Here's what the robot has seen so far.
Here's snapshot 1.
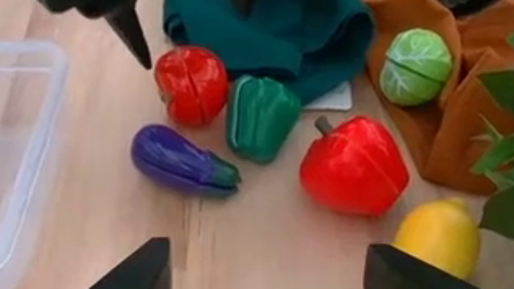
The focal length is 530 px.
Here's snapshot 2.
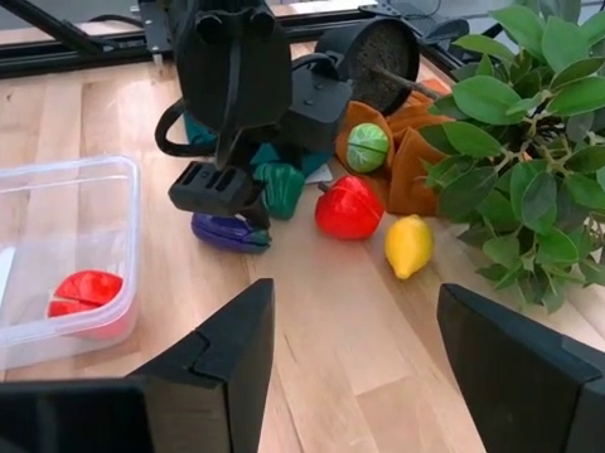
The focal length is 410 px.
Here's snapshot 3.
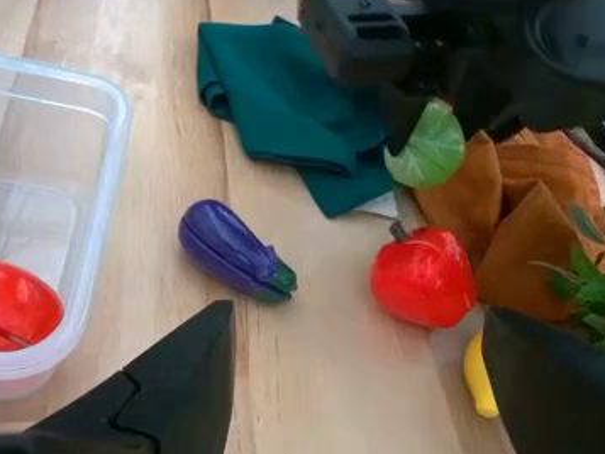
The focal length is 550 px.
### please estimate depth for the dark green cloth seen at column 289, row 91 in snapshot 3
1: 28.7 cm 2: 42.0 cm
2: 42.0 cm

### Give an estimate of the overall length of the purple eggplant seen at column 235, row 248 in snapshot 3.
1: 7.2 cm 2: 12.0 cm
1: 7.2 cm

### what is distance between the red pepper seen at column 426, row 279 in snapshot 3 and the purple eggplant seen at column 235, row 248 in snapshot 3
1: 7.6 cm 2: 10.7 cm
2: 10.7 cm

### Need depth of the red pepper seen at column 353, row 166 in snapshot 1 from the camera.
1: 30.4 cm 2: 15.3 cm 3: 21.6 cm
1: 30.4 cm

